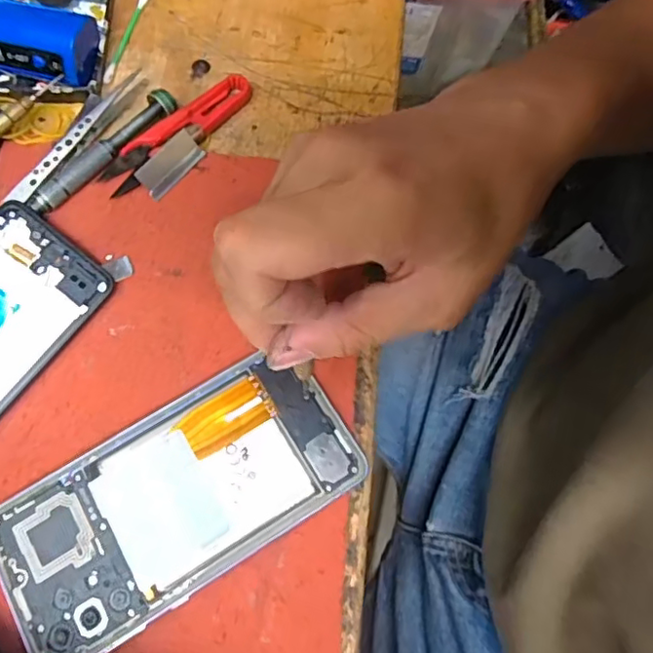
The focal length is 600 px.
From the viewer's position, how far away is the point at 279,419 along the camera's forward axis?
0.278 metres

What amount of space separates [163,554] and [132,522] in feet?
0.061

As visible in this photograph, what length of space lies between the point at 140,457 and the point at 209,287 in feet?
0.290

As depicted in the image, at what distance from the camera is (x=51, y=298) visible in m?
0.278

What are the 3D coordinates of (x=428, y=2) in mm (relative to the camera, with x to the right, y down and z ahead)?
(75, -241, 441)

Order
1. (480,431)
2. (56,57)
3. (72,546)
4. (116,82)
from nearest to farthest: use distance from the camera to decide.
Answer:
(72,546), (56,57), (116,82), (480,431)

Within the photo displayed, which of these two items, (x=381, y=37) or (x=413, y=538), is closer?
(x=381, y=37)

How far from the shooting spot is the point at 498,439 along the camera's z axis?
0.431 metres

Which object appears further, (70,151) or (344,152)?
(70,151)

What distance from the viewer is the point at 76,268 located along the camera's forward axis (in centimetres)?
28.4

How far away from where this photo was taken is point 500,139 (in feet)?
0.691

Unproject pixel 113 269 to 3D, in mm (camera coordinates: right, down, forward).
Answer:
(-108, -29, 292)

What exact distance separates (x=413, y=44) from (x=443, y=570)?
1.290 feet

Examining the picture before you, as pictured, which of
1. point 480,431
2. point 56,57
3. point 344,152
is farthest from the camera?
point 480,431

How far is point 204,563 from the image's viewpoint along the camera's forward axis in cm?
25.6

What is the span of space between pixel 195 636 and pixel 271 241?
18.0 cm

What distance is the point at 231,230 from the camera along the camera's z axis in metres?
0.170

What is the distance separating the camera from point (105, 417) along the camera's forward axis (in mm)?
277

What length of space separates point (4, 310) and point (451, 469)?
0.313 m

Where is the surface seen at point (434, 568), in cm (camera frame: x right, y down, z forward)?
(6.9, 16.1, 43.8)

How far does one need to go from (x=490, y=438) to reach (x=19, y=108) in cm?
36.2

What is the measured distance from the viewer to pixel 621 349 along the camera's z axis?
366 millimetres

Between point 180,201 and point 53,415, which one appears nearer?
point 53,415
